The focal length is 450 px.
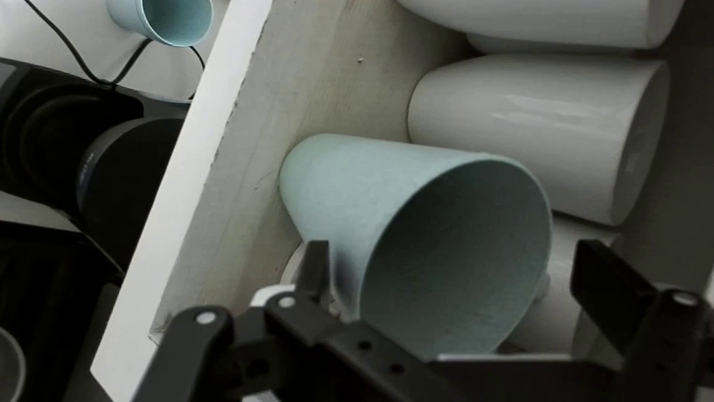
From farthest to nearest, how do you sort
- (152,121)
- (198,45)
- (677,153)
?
(198,45), (152,121), (677,153)

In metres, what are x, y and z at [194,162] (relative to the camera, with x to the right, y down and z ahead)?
(-0.081, -0.019, 0.229)

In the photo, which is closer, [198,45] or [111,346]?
[111,346]

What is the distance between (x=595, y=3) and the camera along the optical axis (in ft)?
0.675

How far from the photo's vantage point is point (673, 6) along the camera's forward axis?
228 mm

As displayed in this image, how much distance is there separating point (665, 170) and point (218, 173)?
29.4 centimetres

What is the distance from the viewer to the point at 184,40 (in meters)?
0.574

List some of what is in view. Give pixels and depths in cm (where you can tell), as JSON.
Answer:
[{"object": "light blue cup", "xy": [414, 244]}, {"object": "bottom shelf", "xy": [334, 71], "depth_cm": 26.5}]

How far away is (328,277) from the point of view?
14.4 centimetres

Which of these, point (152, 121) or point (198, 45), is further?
point (198, 45)

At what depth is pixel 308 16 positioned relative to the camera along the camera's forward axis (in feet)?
0.791

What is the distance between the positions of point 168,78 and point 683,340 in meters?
0.733

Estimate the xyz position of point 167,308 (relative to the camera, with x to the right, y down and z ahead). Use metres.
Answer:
(-0.093, 0.053, 0.225)

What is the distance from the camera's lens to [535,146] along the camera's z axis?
25.9 cm

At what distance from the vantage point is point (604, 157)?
232 millimetres

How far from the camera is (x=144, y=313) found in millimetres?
226

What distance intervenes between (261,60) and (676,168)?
282mm

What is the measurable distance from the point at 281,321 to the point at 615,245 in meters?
0.246
